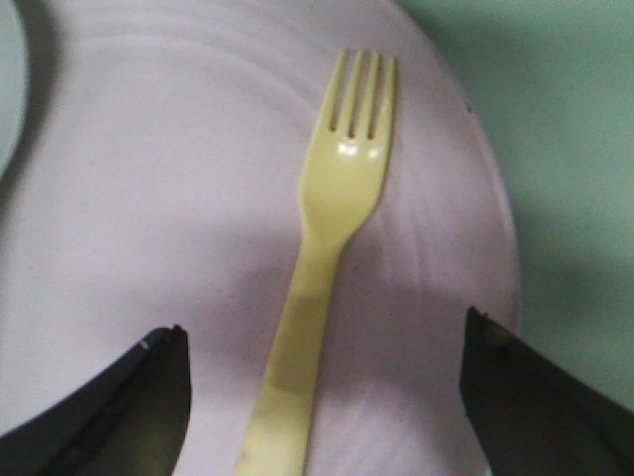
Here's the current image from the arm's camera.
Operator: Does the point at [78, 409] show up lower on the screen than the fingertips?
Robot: yes
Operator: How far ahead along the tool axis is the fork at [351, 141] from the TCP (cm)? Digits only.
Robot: 5
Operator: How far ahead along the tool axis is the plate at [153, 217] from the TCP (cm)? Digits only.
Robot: 5
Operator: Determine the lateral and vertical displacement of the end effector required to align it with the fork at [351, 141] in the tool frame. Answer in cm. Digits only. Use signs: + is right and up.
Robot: 1, 4
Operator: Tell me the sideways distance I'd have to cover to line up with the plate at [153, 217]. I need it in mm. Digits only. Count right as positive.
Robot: -56
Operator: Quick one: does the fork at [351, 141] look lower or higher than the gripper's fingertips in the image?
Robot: higher
